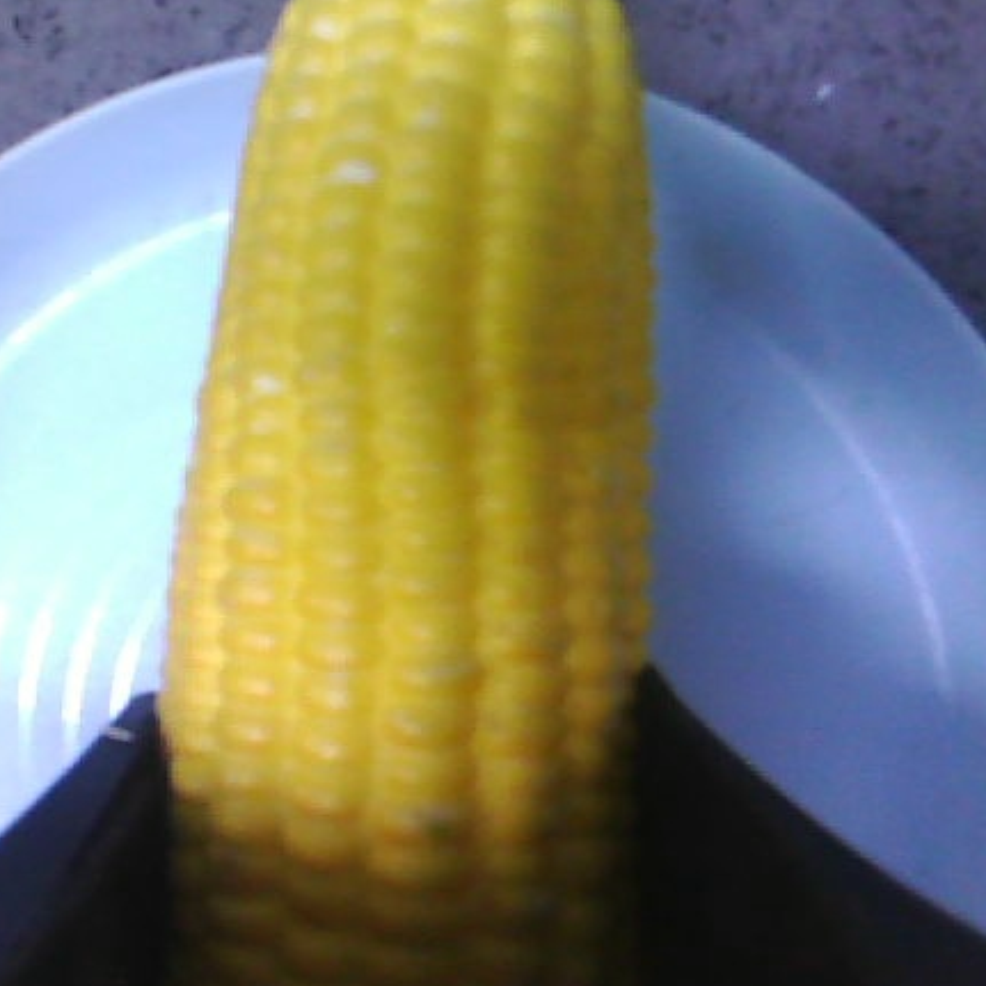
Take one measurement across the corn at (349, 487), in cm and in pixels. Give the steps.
True size ≈ 4.3 cm
Edge pixels: (188, 486), (646, 491)
Apparent size = sqrt((646 - 188)^2 + (491 - 486)^2) = 458 px
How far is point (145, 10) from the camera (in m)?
0.172
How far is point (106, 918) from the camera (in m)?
0.075
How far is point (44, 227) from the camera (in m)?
0.157
